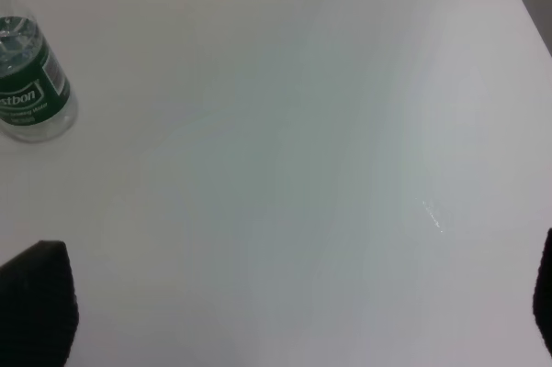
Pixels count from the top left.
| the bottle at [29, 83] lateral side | left |
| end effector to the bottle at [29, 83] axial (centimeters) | 24 |
